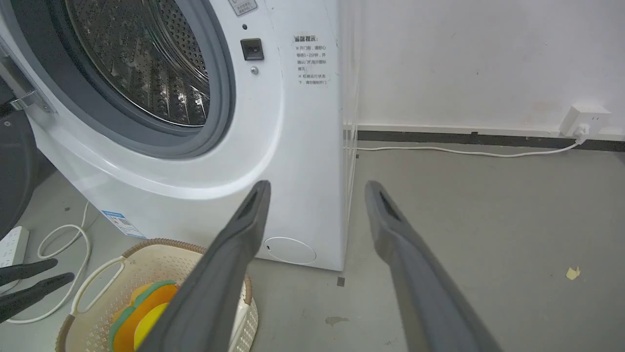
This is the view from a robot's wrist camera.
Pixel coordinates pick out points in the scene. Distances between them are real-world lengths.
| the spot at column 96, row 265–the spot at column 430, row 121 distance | 110 cm. |
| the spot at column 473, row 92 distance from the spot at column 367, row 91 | 32 cm. |
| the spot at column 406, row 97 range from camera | 77 cm. |
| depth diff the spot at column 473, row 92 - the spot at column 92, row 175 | 23 cm. |
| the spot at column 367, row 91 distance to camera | 78 cm. |
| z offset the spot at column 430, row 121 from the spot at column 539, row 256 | 28 cm. |
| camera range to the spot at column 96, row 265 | 64 cm. |
